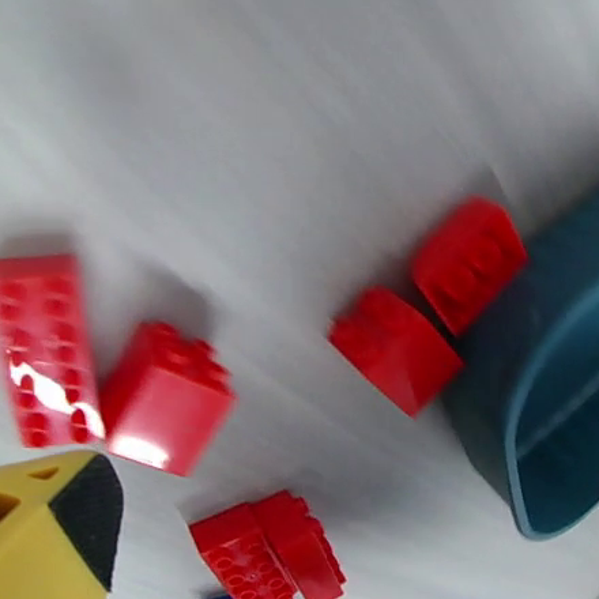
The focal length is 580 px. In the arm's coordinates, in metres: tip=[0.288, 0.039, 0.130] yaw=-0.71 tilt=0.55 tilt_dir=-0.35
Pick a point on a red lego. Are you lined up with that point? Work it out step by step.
Red lego: pixel (37, 306)
Spot straight below the gripper: (170, 275)
Error right in the image: about -0.048 m
Error up in the image: about 0.004 m
Image right, in the arm's axes = (cos(yaw), sin(yaw)) = (cos(-0.71), sin(-0.71)) = (0.758, -0.652)
Image up, in the arm's axes = (-sin(yaw), cos(yaw)) = (0.652, 0.758)
Move = error right * image right + error up * image up = -0.048 * (0.758, -0.652) + 0.004 * (0.652, 0.758) = (-0.034, 0.034) m
Goal = tip + move = (0.288, 0.039) + (-0.034, 0.034) = (0.254, 0.073) m
Distance to move = sqrt((-0.034)^2 + 0.034^2) = 0.048 m
Lined up (within 0.02 m)? 0.048 >= 0.02, so no
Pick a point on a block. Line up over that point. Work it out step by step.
Block: pixel (165, 399)
Spot straight below the gripper: (170, 275)
Error right in the image: about -0.014 m
Error up in the image: about -0.029 m
Image right, in the arm's axes = (cos(yaw), sin(yaw)) = (cos(-0.71), sin(-0.71)) = (0.758, -0.652)
Image up, in the arm's axes = (-sin(yaw), cos(yaw)) = (0.652, 0.758)
Move = error right * image right + error up * image up = -0.014 * (0.758, -0.652) + (-0.029) * (0.652, 0.758) = (-0.030, -0.013) m
Goal = tip + move = (0.288, 0.039) + (-0.030, -0.013) = (0.258, 0.026) m
Distance to move = sqrt((-0.030)^2 + (-0.013)^2) = 0.033 m
Lined up already (within 0.02 m)? 0.033 >= 0.02, so no
